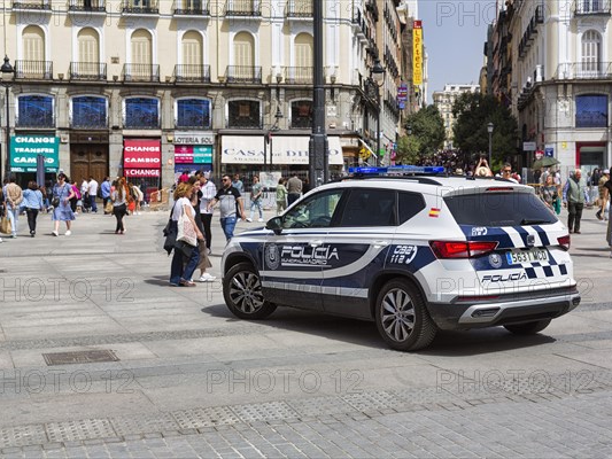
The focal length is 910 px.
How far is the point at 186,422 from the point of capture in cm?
643

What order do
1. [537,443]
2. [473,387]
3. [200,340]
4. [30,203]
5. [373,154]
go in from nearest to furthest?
[537,443] < [473,387] < [200,340] < [30,203] < [373,154]

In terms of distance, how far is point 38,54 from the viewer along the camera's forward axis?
49.9m

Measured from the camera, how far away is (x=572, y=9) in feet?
179

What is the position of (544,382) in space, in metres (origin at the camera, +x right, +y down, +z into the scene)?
(2.03, 1.31, 7.71)

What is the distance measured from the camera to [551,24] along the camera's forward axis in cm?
5513

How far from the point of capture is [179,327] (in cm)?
1048

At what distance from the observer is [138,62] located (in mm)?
50798

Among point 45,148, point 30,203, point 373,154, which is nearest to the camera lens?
point 30,203

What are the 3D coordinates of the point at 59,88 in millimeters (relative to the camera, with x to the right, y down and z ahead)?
(-13439, -7659, 49638)

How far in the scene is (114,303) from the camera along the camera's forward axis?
1236 centimetres

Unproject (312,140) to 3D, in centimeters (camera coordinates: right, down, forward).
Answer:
(12, -160, 1630)

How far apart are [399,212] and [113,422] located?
3877 mm

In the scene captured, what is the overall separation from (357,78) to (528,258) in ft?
152

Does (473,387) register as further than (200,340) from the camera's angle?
No

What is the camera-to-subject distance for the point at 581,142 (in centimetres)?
5398

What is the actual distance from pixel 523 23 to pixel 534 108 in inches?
602

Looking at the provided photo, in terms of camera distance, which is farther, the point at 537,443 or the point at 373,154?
the point at 373,154

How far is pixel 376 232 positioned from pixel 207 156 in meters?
42.3

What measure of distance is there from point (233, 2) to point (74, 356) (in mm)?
45054

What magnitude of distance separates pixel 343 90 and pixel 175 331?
42.9 metres

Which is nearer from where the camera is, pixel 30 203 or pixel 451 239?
pixel 451 239

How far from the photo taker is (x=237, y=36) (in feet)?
170
